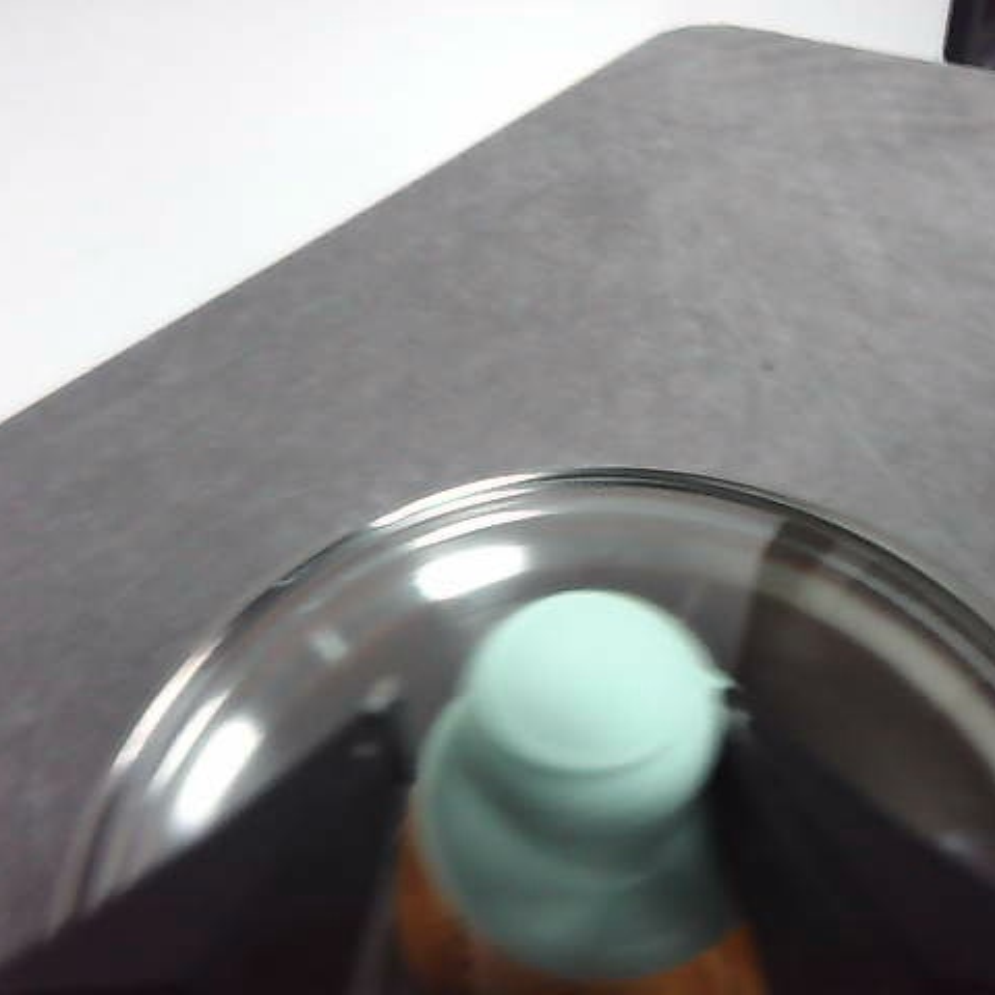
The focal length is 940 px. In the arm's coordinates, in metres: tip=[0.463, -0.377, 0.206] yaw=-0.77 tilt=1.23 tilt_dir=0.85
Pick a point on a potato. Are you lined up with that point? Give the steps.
Potato: pixel (440, 935)
Spot straight below the gripper: (556, 688)
Error right in the picture ≈ -0.017 m
Error up in the picture ≈ -0.027 m
Picture right, in the arm's axes = (cos(yaw), sin(yaw)) = (cos(-0.77), sin(-0.77)) = (0.718, -0.696)
Picture up, in the arm's axes = (-sin(yaw), cos(yaw)) = (0.696, 0.718)
Move = error right * picture right + error up * picture up = -0.017 * (0.718, -0.696) + (-0.027) * (0.696, 0.718) = (-0.031, -0.008) m
Target = tip + move = (0.463, -0.377) + (-0.031, -0.008) = (0.432, -0.385) m
Distance to move = sqrt((-0.031)^2 + (-0.008)^2) = 0.032 m
Lined up (within 0.02 m)? 0.032 >= 0.02, so no
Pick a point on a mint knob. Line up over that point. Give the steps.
Mint knob: pixel (585, 724)
Spot straight below the gripper: (556, 688)
Error right in the picture ≈ 0.006 m
Error up in the picture ≈ -0.022 m
Picture right, in the arm's axes = (cos(yaw), sin(yaw)) = (cos(-0.77), sin(-0.77)) = (0.718, -0.696)
Picture up, in the arm's axes = (-sin(yaw), cos(yaw)) = (0.696, 0.718)
Move = error right * picture right + error up * picture up = 0.006 * (0.718, -0.696) + (-0.022) * (0.696, 0.718) = (-0.011, -0.020) m
Target = tip + move = (0.463, -0.377) + (-0.011, -0.020) = (0.452, -0.397) m
Distance to move = sqrt((-0.011)^2 + (-0.020)^2) = 0.023 m
Lined up to begin with (within 0.02 m)? 0.023 >= 0.02, so no
